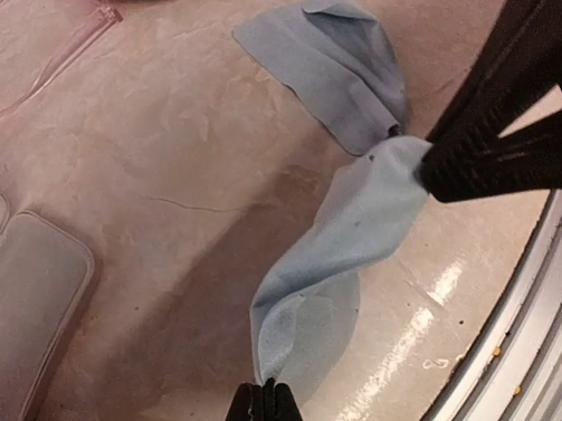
Between the point at (384, 235) and the point at (327, 69), the object deeper in the scene is the point at (327, 69).
Compared with the point at (549, 133), the point at (144, 206) is farther from the lens by 4.5 in.
Relative to the camera, the point at (67, 2) sits at a depth of 10.7 in.
Measured from the camera, the point at (425, 222) is 8.9 in away.
The point at (456, 294) is at a depth of 8.4 in.
Taking depth into account, the point at (425, 222) and the point at (549, 133) are 4.9 in apart.
